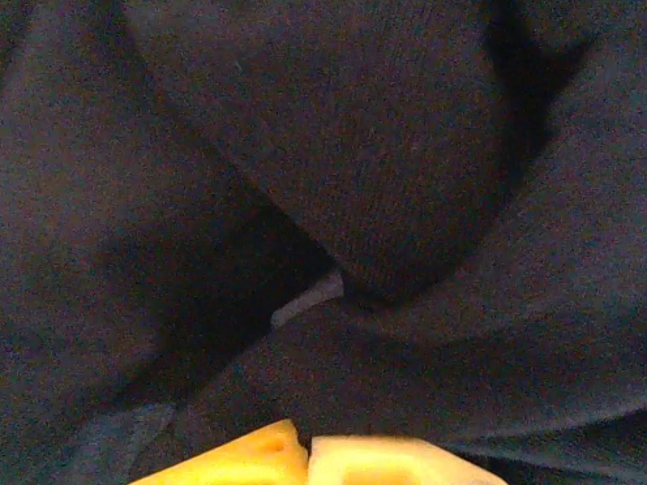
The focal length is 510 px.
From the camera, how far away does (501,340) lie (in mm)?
78

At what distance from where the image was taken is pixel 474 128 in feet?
0.25

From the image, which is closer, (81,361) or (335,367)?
(335,367)

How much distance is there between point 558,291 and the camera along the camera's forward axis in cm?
7.1

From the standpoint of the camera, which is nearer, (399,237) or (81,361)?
(399,237)

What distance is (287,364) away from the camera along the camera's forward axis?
86 mm

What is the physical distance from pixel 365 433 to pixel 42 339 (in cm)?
6.9

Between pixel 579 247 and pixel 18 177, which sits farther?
pixel 18 177

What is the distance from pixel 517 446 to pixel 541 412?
0.01 m

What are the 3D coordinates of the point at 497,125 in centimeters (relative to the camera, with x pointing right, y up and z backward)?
(2.6, 1.7, -7.6)

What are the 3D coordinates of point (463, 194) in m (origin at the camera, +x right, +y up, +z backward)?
(0.021, 0.007, -0.079)

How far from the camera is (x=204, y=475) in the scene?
6.9 cm

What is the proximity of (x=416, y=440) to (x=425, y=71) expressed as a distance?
0.178 ft

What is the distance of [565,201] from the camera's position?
0.07 m

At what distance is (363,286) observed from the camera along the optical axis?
0.09m

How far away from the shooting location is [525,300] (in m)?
0.07

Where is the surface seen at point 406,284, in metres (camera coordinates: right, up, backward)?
(0.014, -0.007, -0.085)

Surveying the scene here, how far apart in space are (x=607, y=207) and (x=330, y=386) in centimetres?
4.7

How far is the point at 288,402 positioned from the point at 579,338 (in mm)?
46

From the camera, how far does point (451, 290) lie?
7.8 cm
